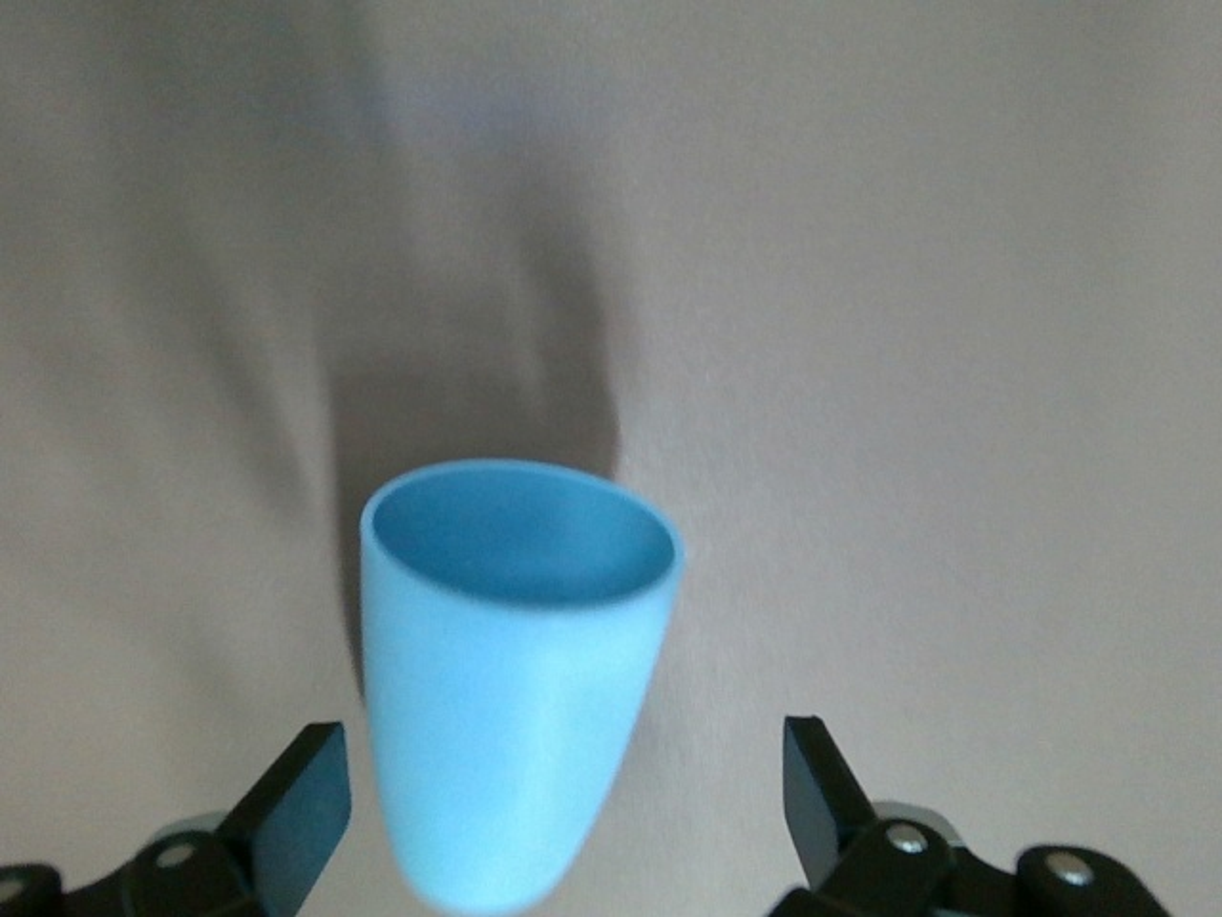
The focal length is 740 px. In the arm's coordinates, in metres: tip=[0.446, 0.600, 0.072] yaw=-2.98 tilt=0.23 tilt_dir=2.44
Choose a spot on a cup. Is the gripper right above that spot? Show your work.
Cup: pixel (520, 581)
Going straight down, the gripper lands at: (567, 730)
Offset right in the picture: about -0.008 m
Offset up in the picture: about 0.014 m
Picture right, in the arm's axes = (cos(yaw), sin(yaw)) = (cos(-2.98), sin(-2.98)) = (-0.987, -0.161)
Picture up, in the arm's axes = (-sin(yaw), cos(yaw)) = (0.161, -0.987)
Move = offset right * picture right + offset up * picture up = -0.008 * (-0.987, -0.161) + 0.014 * (0.161, -0.987) = (0.010, -0.013) m
New position = tip + move = (0.446, 0.600) + (0.010, -0.013) = (0.456, 0.587) m
Distance to move = sqrt(0.010^2 + (-0.013)^2) = 0.016 m
Lined up (within 0.02 m)? 0.016 < 0.02, so yes
